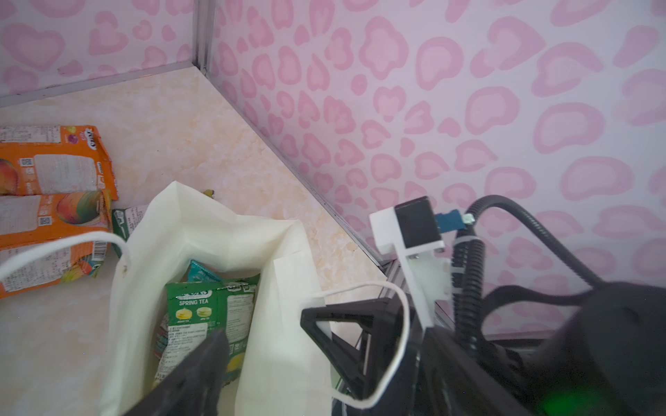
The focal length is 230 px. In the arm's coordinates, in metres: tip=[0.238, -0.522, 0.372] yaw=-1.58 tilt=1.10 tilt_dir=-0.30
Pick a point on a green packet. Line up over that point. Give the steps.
Green packet: pixel (206, 306)
Where the gripper would land: (211, 357)
Error right in the image ≈ -0.031 m
Error up in the image ≈ 0.046 m
Image right, in the arm's axes = (cos(yaw), sin(yaw)) = (cos(-1.58), sin(-1.58)) = (-0.009, -1.000)
Image up, in the arm's axes = (-sin(yaw), cos(yaw)) = (1.000, -0.009)
Move = error right * image right + error up * image up = -0.031 * (-0.009, -1.000) + 0.046 * (1.000, -0.009) = (0.046, 0.031) m
Goal = tip + move = (0.238, -0.522) + (0.046, 0.031) = (0.284, -0.491) m
Length of the move = sqrt(0.046^2 + 0.031^2) = 0.055 m
Lined up already (within 0.02 m)? 0.055 >= 0.02, so no
